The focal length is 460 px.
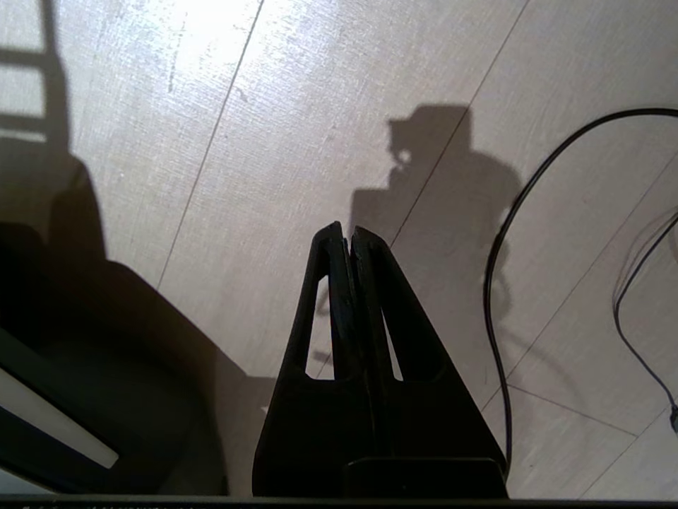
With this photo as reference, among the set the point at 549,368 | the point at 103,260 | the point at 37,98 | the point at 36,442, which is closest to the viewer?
the point at 36,442

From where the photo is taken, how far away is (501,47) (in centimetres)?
39.5

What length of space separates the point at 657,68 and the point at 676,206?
14.0 centimetres

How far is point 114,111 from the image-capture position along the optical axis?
1.305 feet

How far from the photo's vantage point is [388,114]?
1.352ft

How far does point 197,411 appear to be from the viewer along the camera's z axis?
1.461 feet

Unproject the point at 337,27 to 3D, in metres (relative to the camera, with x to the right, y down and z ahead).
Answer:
(-0.002, -0.190, 0.382)

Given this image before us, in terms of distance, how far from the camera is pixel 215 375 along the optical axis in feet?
1.687

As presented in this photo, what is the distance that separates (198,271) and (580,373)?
1.479 ft

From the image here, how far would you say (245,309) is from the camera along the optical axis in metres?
0.484

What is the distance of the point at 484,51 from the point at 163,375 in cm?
43.6

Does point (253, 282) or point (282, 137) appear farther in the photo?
point (253, 282)

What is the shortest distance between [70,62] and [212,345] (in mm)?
306

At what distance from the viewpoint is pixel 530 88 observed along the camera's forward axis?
0.410m

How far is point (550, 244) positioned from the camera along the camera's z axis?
0.475 metres

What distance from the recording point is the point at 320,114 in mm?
410

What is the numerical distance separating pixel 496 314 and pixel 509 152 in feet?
0.578

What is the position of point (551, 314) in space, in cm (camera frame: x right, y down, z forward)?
(23.0, 6.6, 50.9)

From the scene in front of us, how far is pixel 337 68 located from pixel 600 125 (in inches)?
9.69

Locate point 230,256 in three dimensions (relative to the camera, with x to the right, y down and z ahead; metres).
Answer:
(-0.111, 0.003, 0.459)

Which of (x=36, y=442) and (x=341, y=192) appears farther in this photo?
(x=341, y=192)

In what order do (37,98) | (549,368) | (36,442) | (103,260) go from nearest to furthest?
(36,442)
(37,98)
(103,260)
(549,368)
